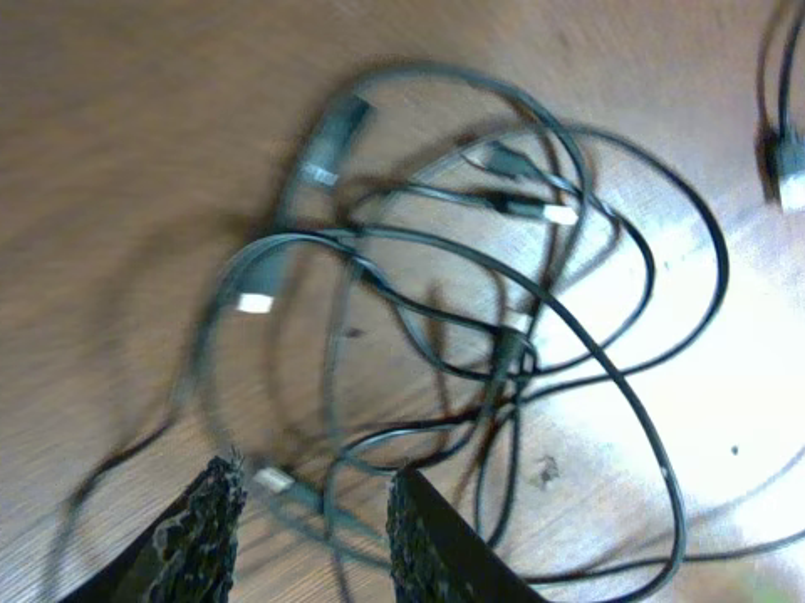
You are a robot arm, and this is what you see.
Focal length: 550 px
Centering the tool tip on the plug located at (x=790, y=164) calls for a sideways translation of 0.207 meters to the right.
The forward distance from the fingertips along the gripper's axis to the plug located at (x=790, y=164) is 0.172 meters.
Relative to where the jaws point in the wrist view, the plug located at (x=790, y=164) is 0.022 meters up.
